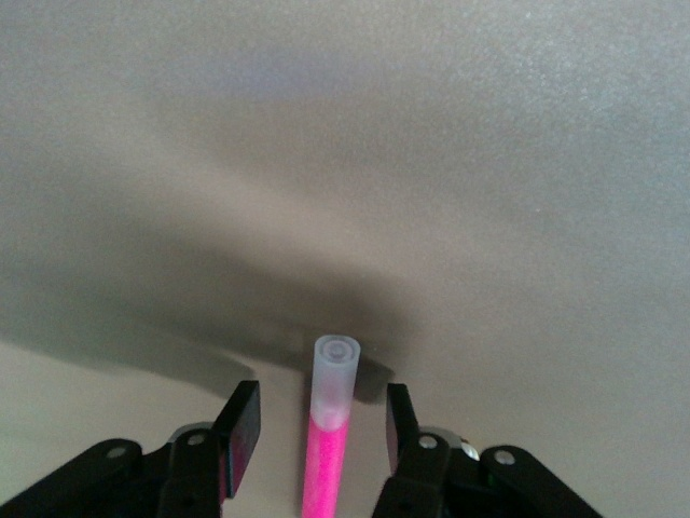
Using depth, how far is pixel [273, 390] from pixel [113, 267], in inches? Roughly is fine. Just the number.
3

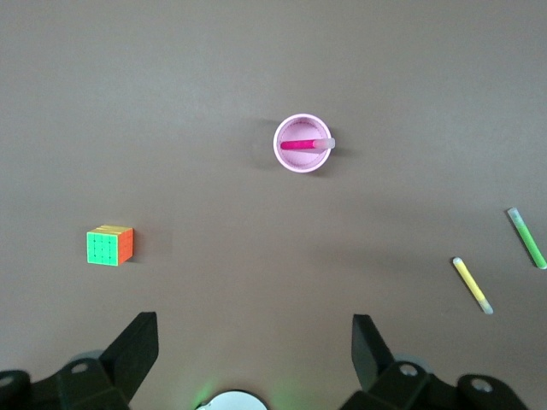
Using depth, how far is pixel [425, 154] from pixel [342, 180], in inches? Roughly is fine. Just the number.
6

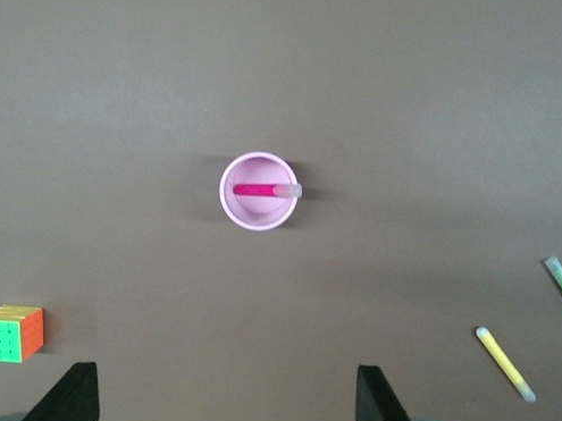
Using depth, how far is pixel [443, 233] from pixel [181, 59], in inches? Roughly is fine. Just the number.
17

